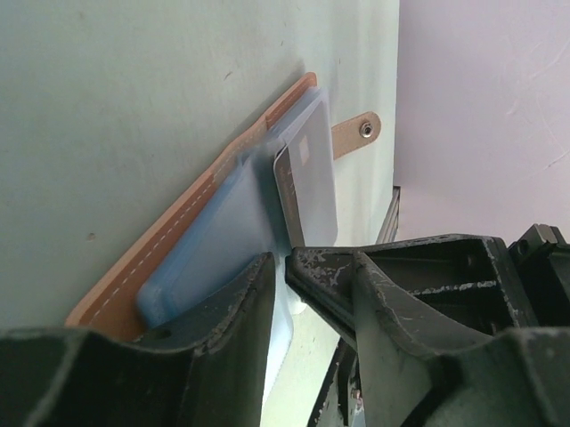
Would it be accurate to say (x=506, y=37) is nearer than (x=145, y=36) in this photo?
No

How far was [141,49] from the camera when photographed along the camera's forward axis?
3.64 inches

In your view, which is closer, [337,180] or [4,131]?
[4,131]

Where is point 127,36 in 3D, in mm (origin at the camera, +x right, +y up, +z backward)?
(-35, 40, -89)

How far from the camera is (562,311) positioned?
0.420ft

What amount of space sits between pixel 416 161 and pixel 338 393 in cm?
43.0

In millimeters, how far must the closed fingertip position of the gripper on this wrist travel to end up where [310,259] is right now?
9

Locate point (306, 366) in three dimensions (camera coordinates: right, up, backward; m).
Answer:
(0.014, -0.098, -0.244)

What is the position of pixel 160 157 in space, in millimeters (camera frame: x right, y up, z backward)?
(-32, 15, -102)

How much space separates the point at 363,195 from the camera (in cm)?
37.4

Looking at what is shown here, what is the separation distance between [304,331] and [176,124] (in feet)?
0.53

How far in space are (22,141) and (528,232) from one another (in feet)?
0.52

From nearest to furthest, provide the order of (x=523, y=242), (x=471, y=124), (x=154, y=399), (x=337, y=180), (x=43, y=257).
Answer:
1. (x=154, y=399)
2. (x=43, y=257)
3. (x=523, y=242)
4. (x=337, y=180)
5. (x=471, y=124)

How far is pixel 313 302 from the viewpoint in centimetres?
15.3

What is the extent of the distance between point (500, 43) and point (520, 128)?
0.13 metres

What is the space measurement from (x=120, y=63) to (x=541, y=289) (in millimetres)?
157

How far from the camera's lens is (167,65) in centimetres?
10.1

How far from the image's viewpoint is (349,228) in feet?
1.06

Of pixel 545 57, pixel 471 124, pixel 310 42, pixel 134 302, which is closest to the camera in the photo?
pixel 134 302

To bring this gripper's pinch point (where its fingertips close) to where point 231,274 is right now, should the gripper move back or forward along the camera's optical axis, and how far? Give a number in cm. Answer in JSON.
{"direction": "back", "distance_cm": 2.3}

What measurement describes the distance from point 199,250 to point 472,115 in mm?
581

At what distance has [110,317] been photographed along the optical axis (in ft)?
0.29

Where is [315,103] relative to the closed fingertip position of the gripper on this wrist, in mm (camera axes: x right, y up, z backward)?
(4, 69, -26)

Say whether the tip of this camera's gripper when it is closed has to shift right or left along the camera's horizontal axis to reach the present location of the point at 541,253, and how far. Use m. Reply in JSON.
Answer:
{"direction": "right", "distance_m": 0.087}

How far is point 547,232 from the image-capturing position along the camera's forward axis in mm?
136

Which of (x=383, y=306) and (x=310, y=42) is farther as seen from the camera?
(x=310, y=42)

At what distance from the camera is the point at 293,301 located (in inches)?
7.60
